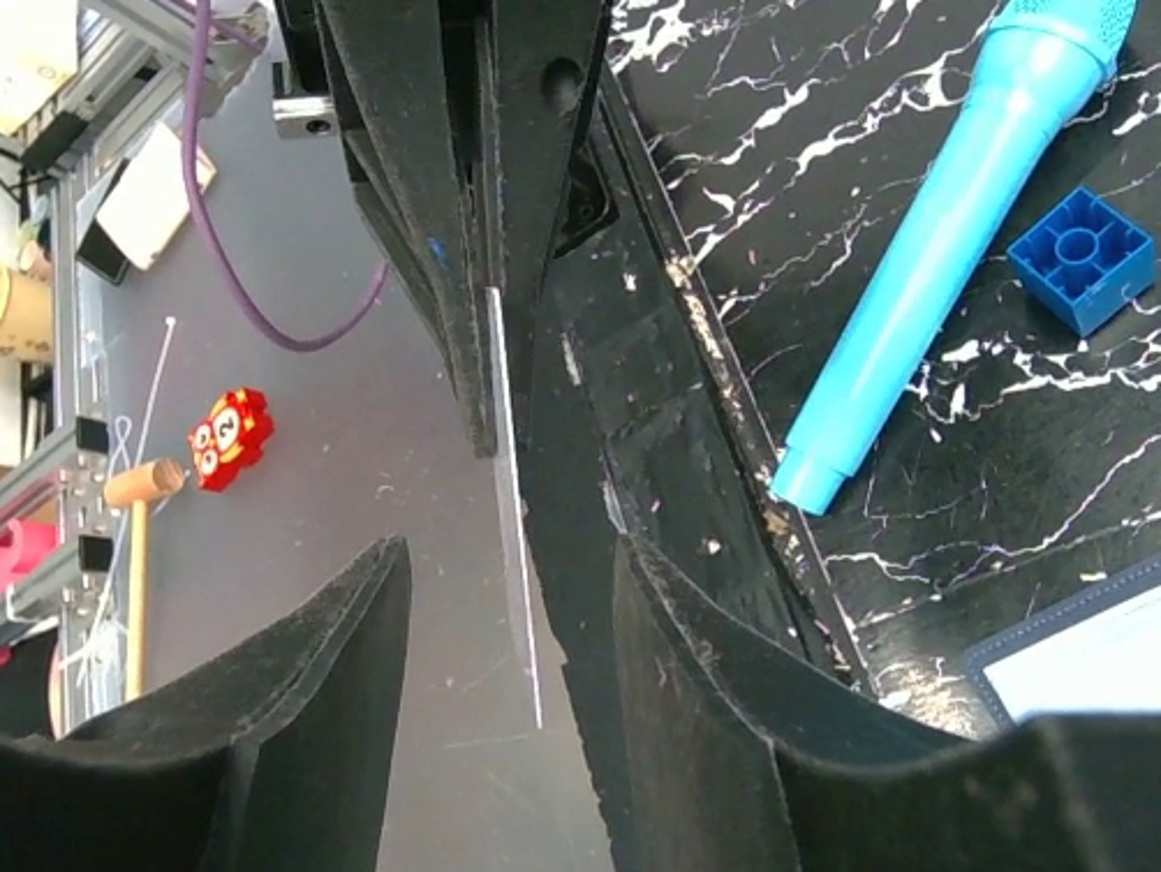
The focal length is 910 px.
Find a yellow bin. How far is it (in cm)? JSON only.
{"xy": [5, 304], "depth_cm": 233.5}
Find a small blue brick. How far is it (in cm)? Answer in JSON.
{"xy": [1085, 257], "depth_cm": 31.3}
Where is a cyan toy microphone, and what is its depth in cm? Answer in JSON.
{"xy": [1051, 49], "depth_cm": 33.3}
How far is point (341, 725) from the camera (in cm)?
8.7
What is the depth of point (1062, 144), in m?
0.364
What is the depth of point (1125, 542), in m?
0.322
